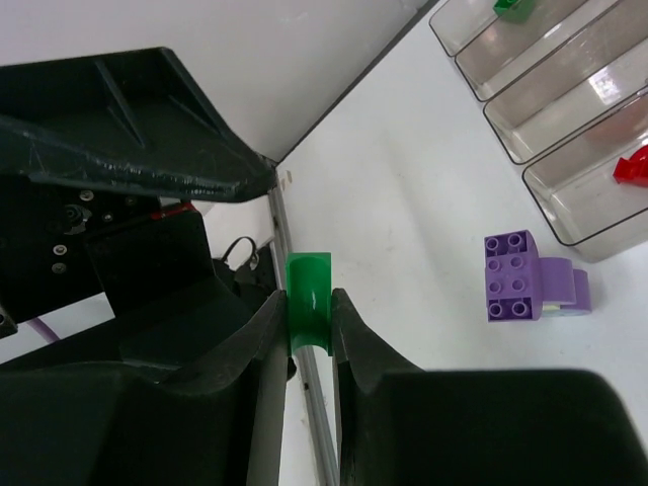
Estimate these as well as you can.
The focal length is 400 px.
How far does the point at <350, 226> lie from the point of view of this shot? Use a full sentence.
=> Looking through the camera, the point at <350, 226> is about 543 mm away.
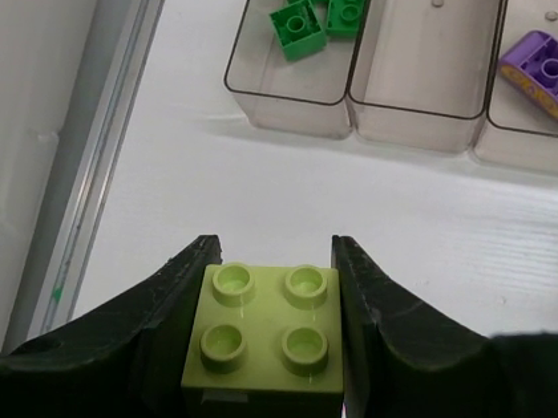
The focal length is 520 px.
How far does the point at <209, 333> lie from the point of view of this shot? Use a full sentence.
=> Looking through the camera, the point at <209, 333> is about 107 mm away.
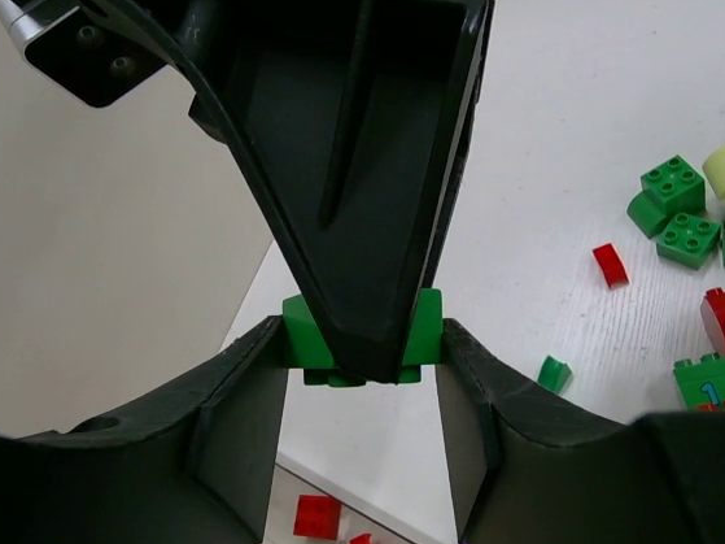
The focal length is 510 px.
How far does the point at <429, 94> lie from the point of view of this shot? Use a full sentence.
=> Looking through the camera, the point at <429, 94> is about 108 mm away.
